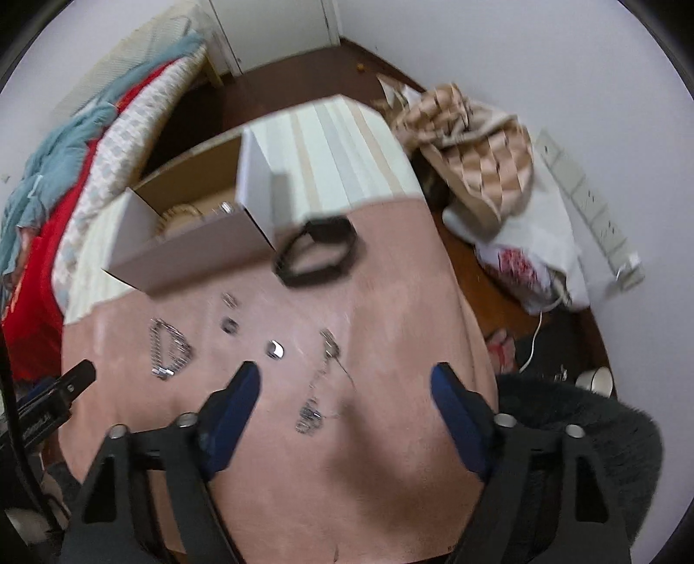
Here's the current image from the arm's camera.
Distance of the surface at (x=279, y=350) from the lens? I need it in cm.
20.7 cm.
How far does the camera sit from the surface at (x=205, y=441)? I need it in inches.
2.4 in.
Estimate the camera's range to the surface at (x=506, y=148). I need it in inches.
19.2 in.
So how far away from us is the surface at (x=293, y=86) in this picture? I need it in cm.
119.7 cm.
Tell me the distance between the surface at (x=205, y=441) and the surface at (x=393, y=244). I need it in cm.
20.4 cm.
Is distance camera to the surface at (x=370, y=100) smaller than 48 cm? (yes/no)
No.
